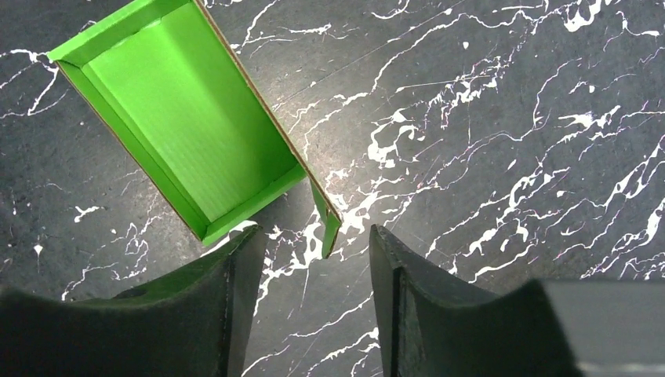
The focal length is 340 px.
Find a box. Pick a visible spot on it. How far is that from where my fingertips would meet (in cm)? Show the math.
Where the fingertips would meet: at (315, 232), depth ≈ 14.9 cm
Box: at (150, 66), depth ≈ 20.2 cm
Forward = object depth - fingertip depth = 20.2 - 14.9 = 5.3 cm
Right of the fingertips ≈ -10.1 cm
Down from the fingertips ≈ -9.3 cm
Total distance = sqrt(forward^2 + right^2 + down^2) = sqrt(5.3^2 + (-10.1)^2 + (-9.3)^2) = 14.7 cm
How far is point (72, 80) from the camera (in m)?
0.174
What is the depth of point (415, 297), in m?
0.069
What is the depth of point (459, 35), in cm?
24.6
